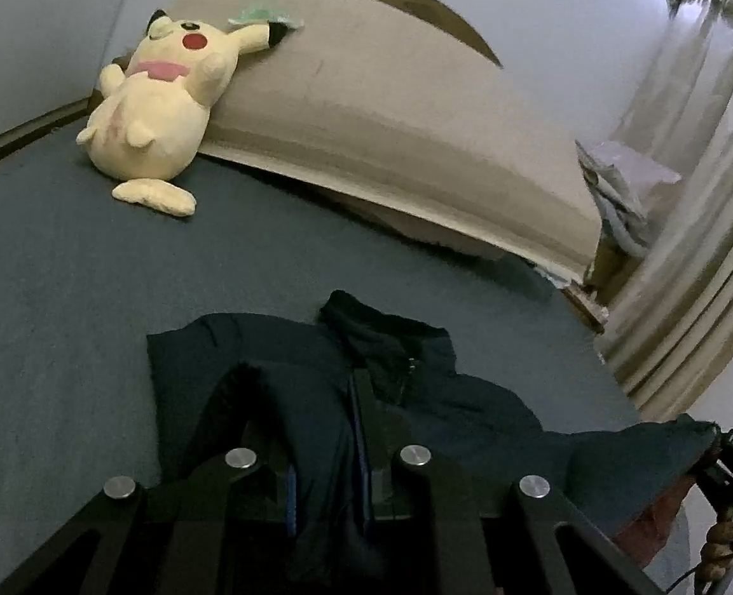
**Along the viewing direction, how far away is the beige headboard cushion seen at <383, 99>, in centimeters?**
62.3 centimeters

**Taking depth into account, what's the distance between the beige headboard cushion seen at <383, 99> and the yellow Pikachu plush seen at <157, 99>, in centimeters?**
38.6 centimeters

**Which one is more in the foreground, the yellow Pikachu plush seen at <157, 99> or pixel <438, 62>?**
The yellow Pikachu plush seen at <157, 99>

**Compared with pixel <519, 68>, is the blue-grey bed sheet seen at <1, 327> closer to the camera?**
Yes

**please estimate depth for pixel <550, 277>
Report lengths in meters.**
1.191 meters

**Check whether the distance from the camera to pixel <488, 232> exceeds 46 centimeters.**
Yes

